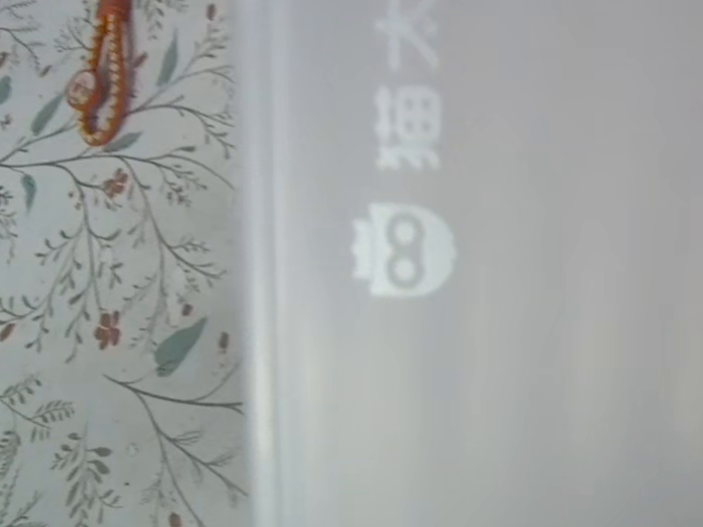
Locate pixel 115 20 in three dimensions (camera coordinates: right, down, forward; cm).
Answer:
(-11.8, -12.0, 43.8)

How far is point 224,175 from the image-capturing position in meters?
0.353

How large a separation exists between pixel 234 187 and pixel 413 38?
0.281 meters

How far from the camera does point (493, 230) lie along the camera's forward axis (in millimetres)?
70

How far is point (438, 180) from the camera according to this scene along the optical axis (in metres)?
0.071

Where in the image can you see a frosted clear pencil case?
(578, 330)

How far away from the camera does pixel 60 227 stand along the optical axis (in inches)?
16.58

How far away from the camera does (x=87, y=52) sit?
1.517ft

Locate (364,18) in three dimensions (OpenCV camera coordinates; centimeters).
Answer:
(0.2, -2.3, 7.3)

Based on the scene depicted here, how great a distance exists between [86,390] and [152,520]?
0.262 feet

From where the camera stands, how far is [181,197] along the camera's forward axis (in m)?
0.367

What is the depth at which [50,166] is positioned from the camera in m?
0.446

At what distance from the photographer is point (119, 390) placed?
13.72 inches
